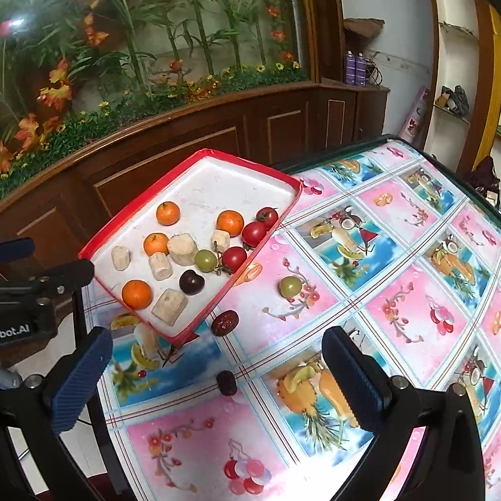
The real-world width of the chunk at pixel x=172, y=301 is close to 0.027 meters.
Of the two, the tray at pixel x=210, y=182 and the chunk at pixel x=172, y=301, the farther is the tray.
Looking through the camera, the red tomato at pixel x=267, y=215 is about 0.305 meters away.
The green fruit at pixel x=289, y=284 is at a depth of 0.259 meters.
